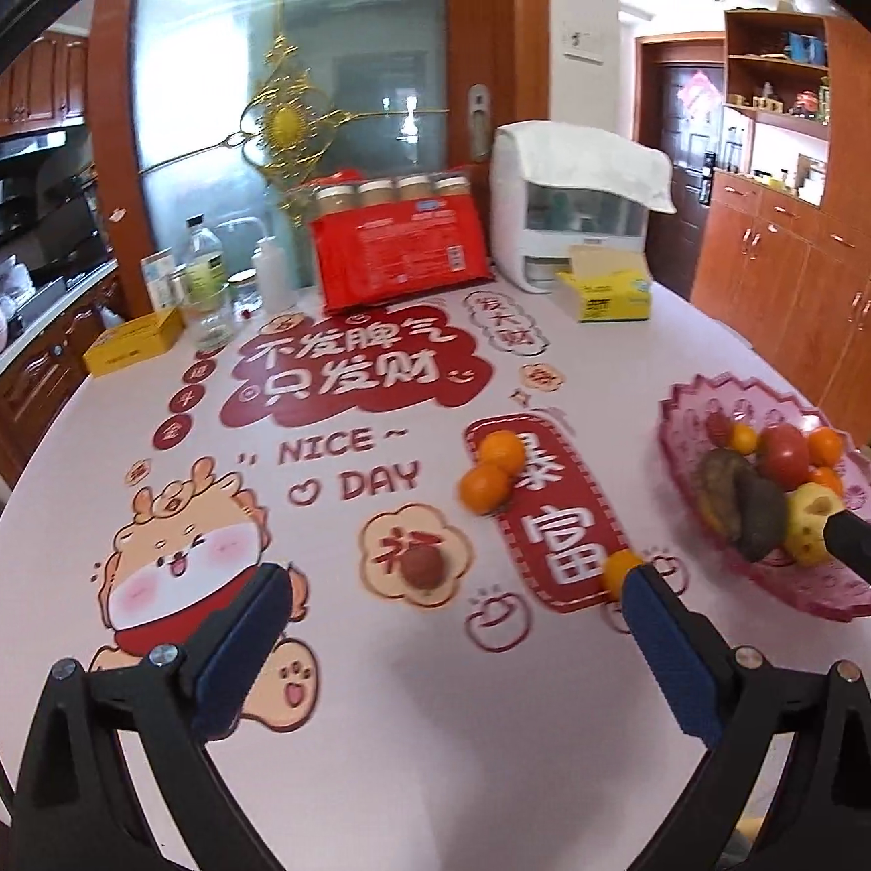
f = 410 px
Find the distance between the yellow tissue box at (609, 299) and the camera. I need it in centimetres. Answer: 54.8cm
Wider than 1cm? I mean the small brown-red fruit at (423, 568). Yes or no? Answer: Yes
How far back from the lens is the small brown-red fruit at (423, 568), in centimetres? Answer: 25.6cm
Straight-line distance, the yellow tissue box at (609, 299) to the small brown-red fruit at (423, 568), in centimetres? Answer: 48.9cm
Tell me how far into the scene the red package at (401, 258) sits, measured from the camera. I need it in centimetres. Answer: 57.6cm
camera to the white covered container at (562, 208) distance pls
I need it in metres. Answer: 0.551m
